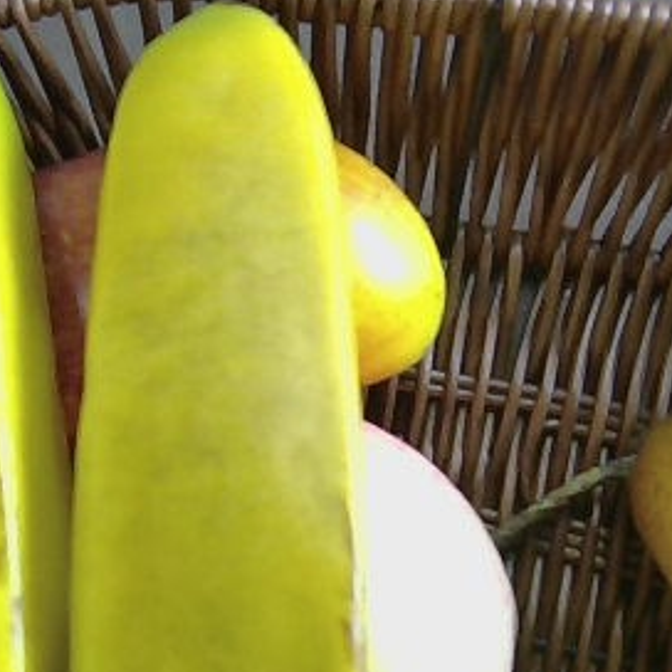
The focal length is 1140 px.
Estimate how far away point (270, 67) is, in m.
0.16
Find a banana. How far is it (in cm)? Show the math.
Location: (218, 641)
Edge pixels: (75, 522), (354, 512)
Apparent size = sqrt((354 - 75)**2 + (522 - 512)**2) = 279 px
True size ~ 3.5 cm
Depth = focal length * true size / apparent size = 1140 * 3.5 / 279 = 14.3 cm
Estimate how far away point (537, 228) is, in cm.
22.6
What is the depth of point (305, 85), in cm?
16.3
